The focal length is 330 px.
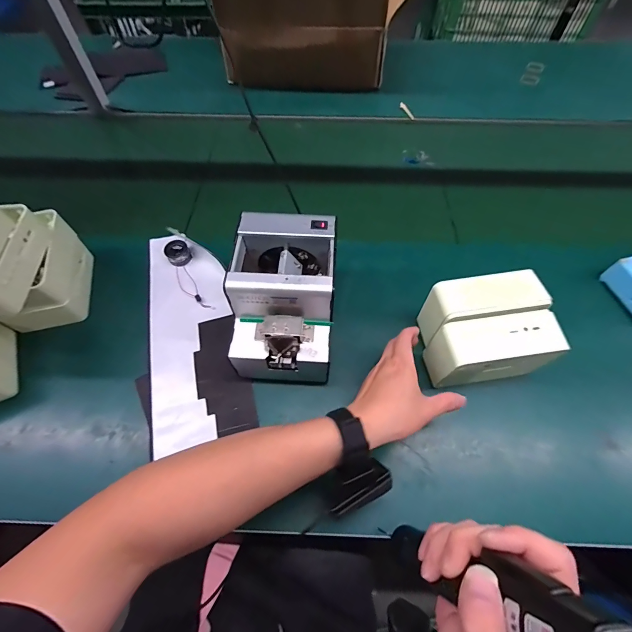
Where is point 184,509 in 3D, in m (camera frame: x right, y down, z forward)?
(-0.108, 0.159, 0.271)

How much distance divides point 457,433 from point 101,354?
0.52 m

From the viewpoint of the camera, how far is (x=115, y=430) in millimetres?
440

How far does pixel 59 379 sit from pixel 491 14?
2.11m

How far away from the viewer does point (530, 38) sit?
1515mm

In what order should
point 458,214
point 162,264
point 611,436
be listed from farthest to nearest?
1. point 458,214
2. point 162,264
3. point 611,436

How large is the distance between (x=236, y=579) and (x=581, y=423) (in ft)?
1.66

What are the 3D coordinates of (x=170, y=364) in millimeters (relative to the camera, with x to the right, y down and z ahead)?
(-208, 69, 475)

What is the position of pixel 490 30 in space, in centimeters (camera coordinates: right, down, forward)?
(80.6, -132.0, 153.0)

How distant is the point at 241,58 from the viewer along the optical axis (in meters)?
0.80

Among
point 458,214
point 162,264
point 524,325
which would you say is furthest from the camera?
point 458,214

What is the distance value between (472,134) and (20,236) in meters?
0.95

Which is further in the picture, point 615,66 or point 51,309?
point 615,66

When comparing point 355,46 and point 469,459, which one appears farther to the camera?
point 355,46

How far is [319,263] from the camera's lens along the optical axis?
0.47 meters

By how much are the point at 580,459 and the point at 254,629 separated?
46.3 cm

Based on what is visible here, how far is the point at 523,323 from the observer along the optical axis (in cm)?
39.7

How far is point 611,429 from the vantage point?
17.65 inches

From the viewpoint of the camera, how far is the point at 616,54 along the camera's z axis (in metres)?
1.34

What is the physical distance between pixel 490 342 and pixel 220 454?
31.8cm

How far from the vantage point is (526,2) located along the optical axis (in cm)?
142.3

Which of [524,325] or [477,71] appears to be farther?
[477,71]

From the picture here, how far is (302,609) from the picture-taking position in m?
0.42
